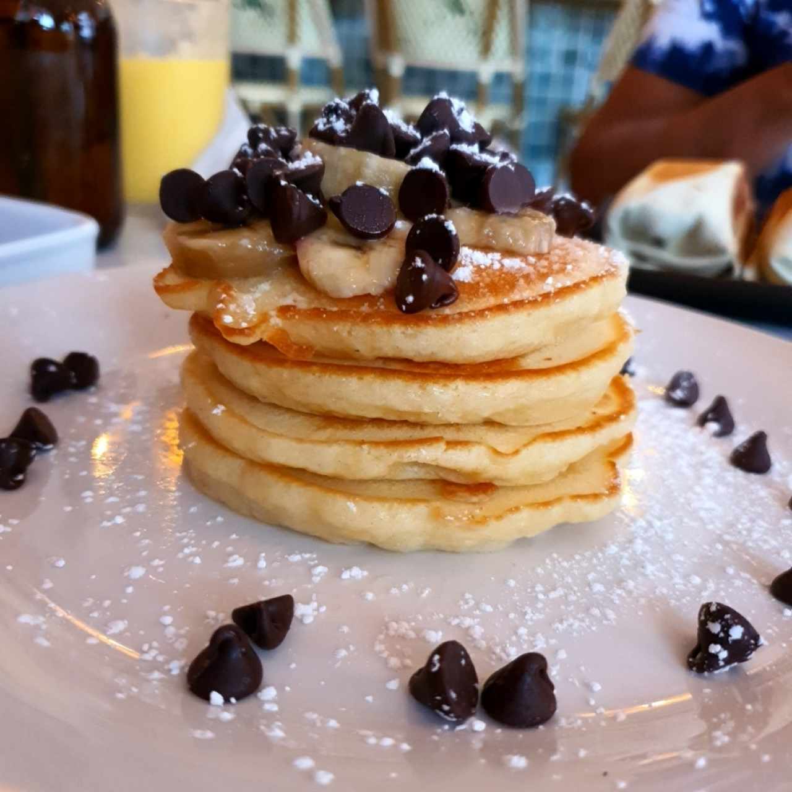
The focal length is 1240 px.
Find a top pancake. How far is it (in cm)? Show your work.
Location: (386, 331)
Edge pixels: (167, 303), (620, 300)
Size in the image = √((620 − 167)² + (303 − 300)²) = 453 px
True size ≈ 8.6 cm
Distance from the camera = focal length × true size / size in the image = 1240 × 8.6 / 453 = 23.5 cm
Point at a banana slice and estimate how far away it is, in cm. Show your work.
Location: (224, 249)
Edge pixels: (167, 247), (294, 253)
Size in the image = √((294 − 167)² + (253 − 247)²) = 127 px
True size ≈ 2.4 cm
Distance from the camera = focal length × true size / size in the image = 1240 × 2.4 / 127 = 23.4 cm
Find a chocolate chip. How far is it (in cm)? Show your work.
Location: (447, 683)
Edge pixels: (443, 643), (451, 720)
Size in the image = √((451 − 443)² + (720 − 643)²) = 77 px
True size ≈ 1.2 cm
Distance from the camera = focal length × true size / size in the image = 1240 × 1.2 / 77 = 19.3 cm
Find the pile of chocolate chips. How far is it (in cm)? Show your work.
Location: (378, 133)
Edge pixels: (163, 178), (584, 203)
Size in the image = √((584 − 163)² + (203 − 178)²) = 422 px
True size ≈ 8.3 cm
Distance from the camera = focal length × true size / size in the image = 1240 × 8.3 / 422 = 24.4 cm
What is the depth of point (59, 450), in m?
0.264
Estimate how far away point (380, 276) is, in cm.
23.1
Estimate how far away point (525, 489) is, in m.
0.247
